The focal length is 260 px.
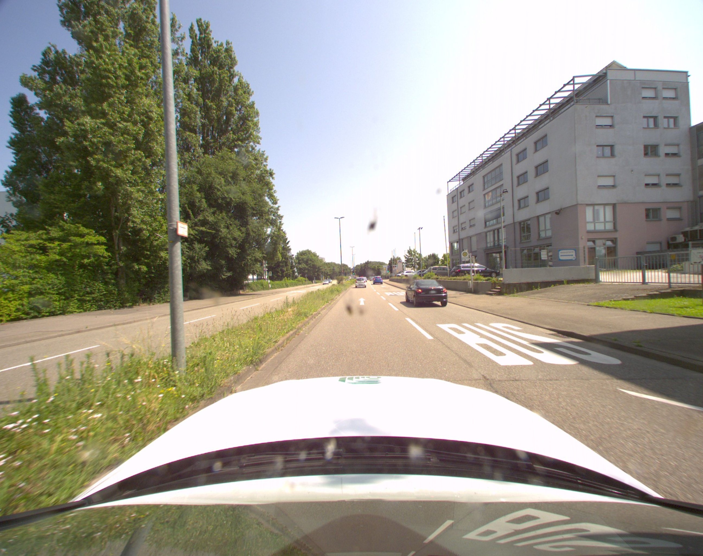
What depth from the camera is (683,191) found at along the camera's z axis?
26261 mm

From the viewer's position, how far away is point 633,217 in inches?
1016

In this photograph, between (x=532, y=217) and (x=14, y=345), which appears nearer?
(x=14, y=345)

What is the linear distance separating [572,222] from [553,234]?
94.0 inches

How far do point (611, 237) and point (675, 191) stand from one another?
8.34 meters

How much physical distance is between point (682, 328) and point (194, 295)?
2974 cm

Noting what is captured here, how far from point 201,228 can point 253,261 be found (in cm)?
1086

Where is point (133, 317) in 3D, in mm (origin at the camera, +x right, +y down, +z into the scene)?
(-11489, 2068, 13576)

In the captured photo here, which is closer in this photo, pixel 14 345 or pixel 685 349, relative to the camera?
pixel 685 349

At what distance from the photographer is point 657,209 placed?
26.5m

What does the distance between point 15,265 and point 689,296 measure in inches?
1151

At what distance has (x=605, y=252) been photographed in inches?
1008

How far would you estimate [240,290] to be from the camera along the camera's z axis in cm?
3521

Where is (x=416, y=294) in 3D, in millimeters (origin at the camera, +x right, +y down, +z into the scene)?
(3038, 924, 13330)

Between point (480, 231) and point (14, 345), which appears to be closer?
point (14, 345)

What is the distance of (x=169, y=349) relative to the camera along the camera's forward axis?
4180 mm

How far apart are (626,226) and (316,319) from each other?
32923mm

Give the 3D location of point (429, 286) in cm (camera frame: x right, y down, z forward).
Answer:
(357, 48, 1285)

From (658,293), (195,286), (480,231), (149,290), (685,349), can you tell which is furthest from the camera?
(480,231)

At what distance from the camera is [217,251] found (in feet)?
85.2

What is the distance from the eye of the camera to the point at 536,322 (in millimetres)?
8126

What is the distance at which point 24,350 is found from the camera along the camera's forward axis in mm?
7200

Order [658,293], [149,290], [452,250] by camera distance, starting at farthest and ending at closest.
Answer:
[452,250] > [149,290] > [658,293]
